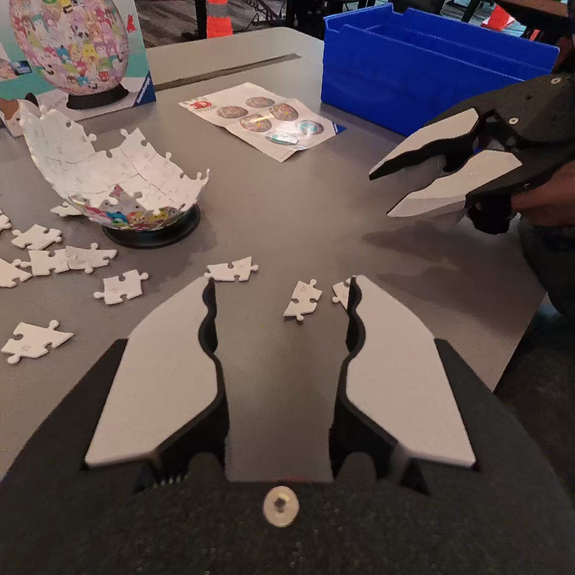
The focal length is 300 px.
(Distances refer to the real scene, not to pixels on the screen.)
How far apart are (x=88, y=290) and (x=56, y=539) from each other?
230mm

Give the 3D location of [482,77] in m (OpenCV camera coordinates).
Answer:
(0.229, -0.245, 0.362)

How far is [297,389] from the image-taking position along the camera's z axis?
0.667 feet

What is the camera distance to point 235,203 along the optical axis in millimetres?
324

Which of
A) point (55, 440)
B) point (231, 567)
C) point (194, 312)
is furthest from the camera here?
point (194, 312)

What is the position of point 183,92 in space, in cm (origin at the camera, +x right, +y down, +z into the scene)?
(-16.5, -30.6, 48.2)

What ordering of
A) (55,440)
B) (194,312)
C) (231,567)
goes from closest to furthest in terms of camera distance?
1. (231,567)
2. (55,440)
3. (194,312)

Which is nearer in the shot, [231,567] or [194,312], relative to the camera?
[231,567]

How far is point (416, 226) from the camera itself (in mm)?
329

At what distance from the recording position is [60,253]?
254 millimetres

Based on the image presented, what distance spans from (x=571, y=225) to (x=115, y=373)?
35.1 centimetres

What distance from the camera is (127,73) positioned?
41.0cm

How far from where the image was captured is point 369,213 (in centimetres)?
33.5

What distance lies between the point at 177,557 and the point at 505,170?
27.5 centimetres

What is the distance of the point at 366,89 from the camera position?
1.481 ft

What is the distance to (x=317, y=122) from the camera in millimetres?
463

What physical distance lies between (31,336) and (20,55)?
0.324 m

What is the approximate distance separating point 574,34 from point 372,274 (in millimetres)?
197

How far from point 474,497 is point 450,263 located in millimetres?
282

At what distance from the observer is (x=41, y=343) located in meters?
0.204

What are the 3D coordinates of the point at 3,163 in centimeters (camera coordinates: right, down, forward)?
(-31.0, -13.4, 32.8)
